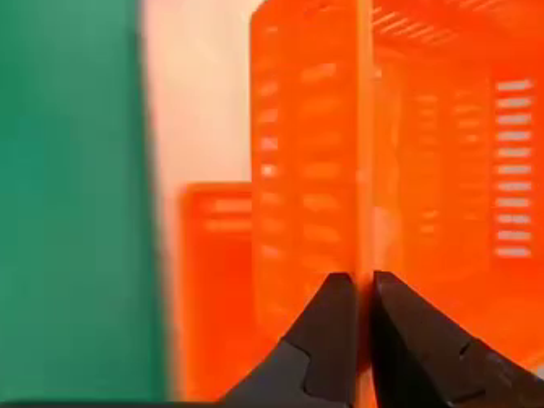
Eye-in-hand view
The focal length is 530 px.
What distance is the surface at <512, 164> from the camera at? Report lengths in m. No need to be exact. 0.23 metres
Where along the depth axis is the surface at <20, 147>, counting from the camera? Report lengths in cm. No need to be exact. 31 centimetres
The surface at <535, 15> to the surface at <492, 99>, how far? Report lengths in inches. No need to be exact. 2 inches
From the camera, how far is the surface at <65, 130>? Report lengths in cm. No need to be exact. 32 centimetres
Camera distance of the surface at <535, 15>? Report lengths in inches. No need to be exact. 7 inches
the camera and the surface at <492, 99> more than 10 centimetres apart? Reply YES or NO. YES
